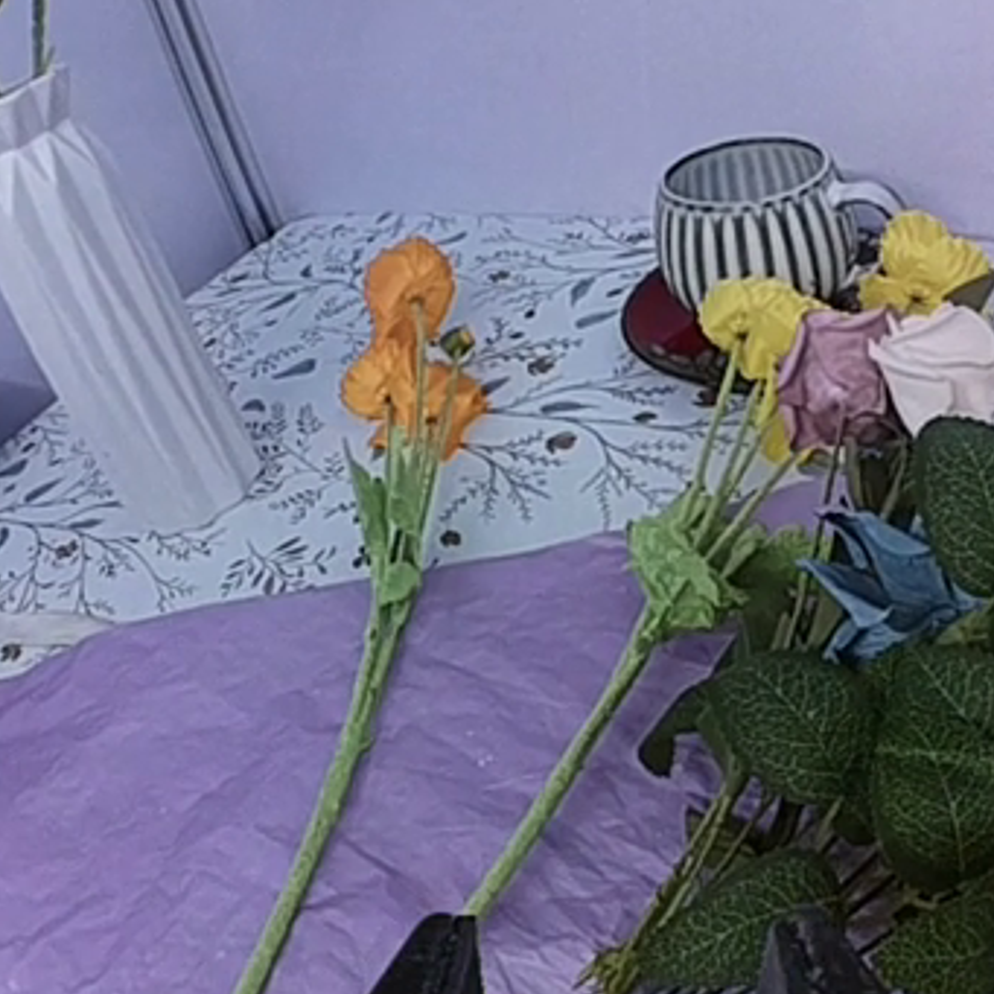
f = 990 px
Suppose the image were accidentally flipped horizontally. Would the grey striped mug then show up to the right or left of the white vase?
left

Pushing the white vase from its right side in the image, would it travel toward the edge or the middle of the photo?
the edge

